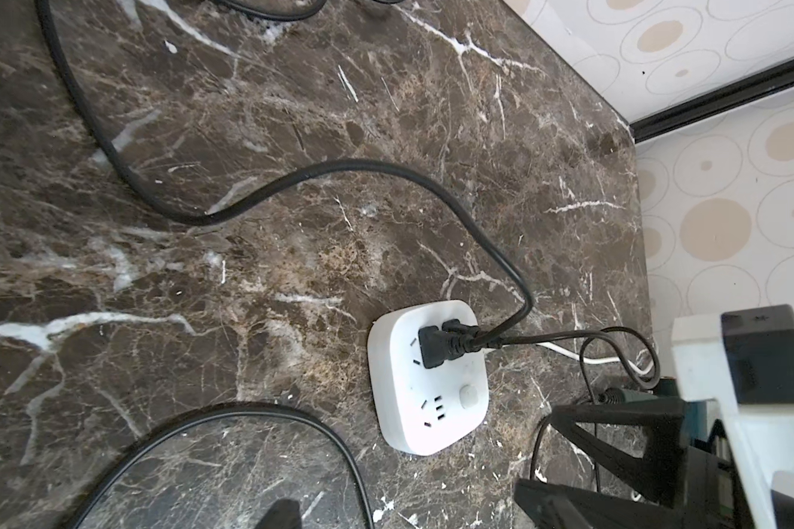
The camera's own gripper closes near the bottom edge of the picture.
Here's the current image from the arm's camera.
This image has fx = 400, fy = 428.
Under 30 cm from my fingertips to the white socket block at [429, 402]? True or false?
True
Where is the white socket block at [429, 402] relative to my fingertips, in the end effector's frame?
Right by 0.8 cm, down by 10.6 cm, forward by 16.0 cm
